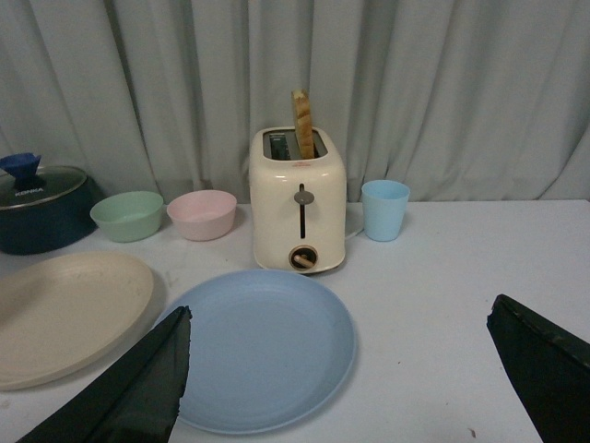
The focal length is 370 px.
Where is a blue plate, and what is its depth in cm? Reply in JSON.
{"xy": [273, 341], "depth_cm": 42.7}
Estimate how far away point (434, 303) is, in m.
0.49
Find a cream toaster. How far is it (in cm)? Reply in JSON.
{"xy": [298, 194], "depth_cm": 45.4}
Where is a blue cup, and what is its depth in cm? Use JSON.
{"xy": [383, 198], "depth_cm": 57.2}
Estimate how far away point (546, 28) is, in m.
0.55
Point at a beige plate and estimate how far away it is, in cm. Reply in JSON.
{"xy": [68, 306], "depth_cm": 48.5}
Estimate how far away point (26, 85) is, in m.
0.60
